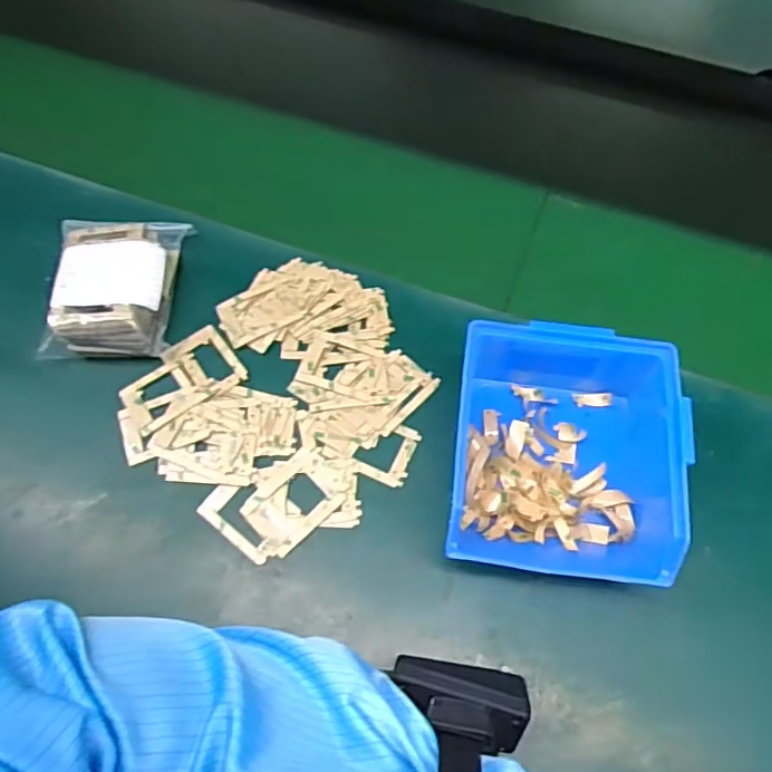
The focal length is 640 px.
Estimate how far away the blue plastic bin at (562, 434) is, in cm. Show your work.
Edges: (570, 324), (570, 576)
Real size: about 14.5 cm
Size in the image = 576 - 324 = 252 px
Distance = focal length * real size / size in the image = 640 * 14.5 / 252 = 36.8 cm
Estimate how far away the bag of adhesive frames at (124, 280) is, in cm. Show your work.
Edges: (37, 357), (192, 226)
Real size: about 13.8 cm
Size in the image = sqrt((192 - 37)^2 + (357 - 226)^2) = 203 px
Distance = focal length * real size / size in the image = 640 * 13.8 / 203 = 43.5 cm
